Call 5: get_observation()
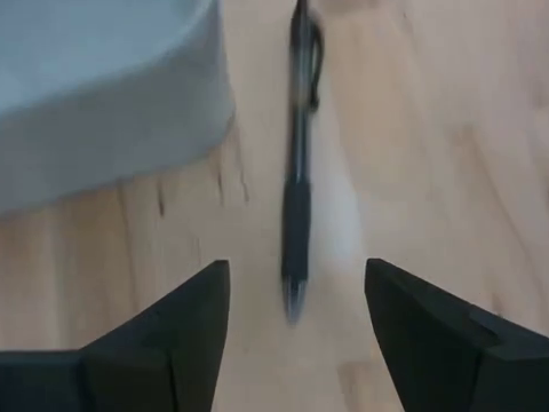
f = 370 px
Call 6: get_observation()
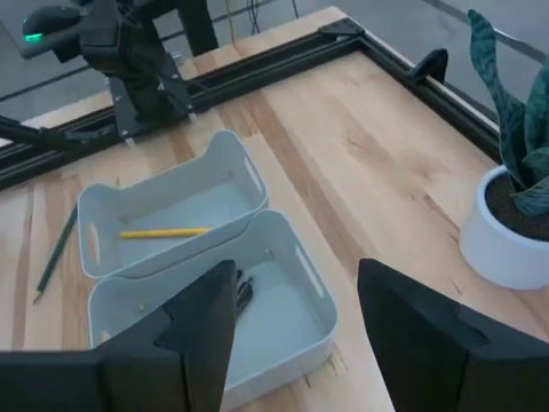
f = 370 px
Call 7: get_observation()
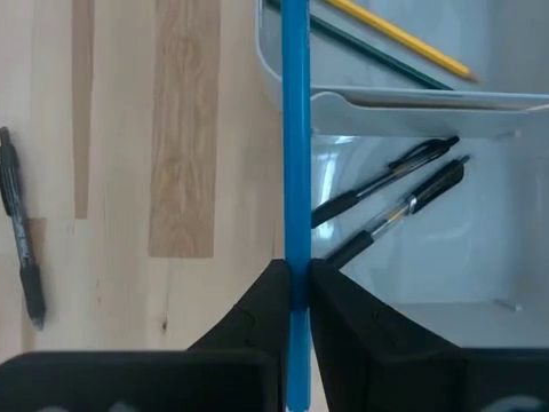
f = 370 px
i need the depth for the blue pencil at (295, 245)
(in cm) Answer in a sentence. Looking through the camera, the blue pencil at (295, 245) is about 10.7 centimeters away.
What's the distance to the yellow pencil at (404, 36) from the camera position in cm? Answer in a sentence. The distance between the lens and the yellow pencil at (404, 36) is 27.5 centimeters.
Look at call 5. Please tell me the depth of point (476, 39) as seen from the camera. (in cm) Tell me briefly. Point (476, 39) lies at roughly 17.0 centimeters from the camera.
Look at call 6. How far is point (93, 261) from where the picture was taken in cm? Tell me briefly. Looking through the camera, point (93, 261) is about 37.8 centimeters away.
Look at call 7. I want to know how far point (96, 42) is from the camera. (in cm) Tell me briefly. In camera coordinates, point (96, 42) has a depth of 26.3 centimeters.
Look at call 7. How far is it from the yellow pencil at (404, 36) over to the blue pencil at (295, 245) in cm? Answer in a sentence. A straight line from the yellow pencil at (404, 36) to the blue pencil at (295, 245) would be 23.4 centimeters long.
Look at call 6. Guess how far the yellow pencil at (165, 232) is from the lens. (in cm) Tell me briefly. The depth of the yellow pencil at (165, 232) is 45.6 centimeters.
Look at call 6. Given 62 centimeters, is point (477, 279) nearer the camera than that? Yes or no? yes
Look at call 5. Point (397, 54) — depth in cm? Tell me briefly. Point (397, 54) is at a depth of 17.0 centimeters.
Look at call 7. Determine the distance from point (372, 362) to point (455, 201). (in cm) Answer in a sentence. A straight line from point (372, 362) to point (455, 201) would be 25.1 centimeters long.
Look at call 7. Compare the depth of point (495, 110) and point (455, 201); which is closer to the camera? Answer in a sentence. Comparing point (495, 110) and point (455, 201), the smaller distance from the camera belongs to point (495, 110).
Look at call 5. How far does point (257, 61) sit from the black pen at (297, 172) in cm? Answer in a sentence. Taking depth into account, the black pen at (297, 172) and point (257, 61) are 5.6 centimeters apart.
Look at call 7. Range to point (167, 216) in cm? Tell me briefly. The distance from the camera to point (167, 216) is 26.6 centimeters.
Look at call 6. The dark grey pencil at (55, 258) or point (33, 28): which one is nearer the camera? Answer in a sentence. When the dark grey pencil at (55, 258) and point (33, 28) are compared by distance to the camera, the closer is the dark grey pencil at (55, 258).
